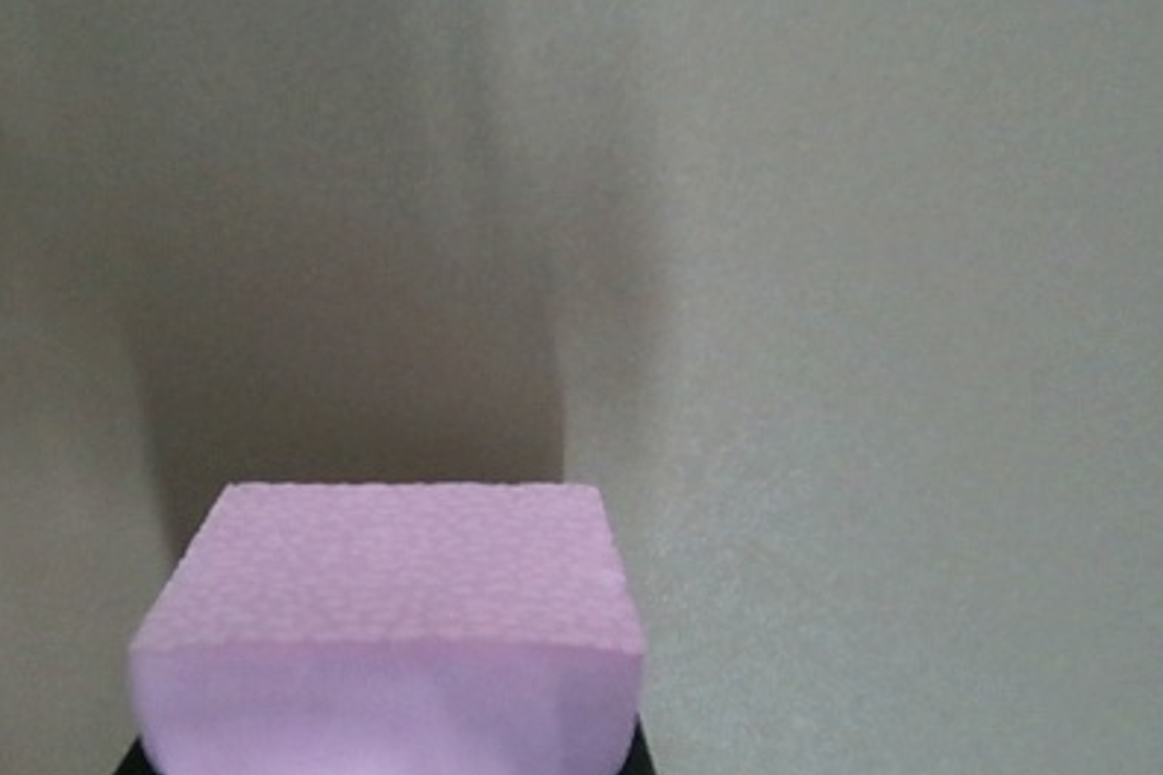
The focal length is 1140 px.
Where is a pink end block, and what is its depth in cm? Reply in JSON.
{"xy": [386, 673], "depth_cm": 13.1}
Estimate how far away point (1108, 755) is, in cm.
21.0
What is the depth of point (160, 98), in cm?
19.2
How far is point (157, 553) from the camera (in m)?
0.21
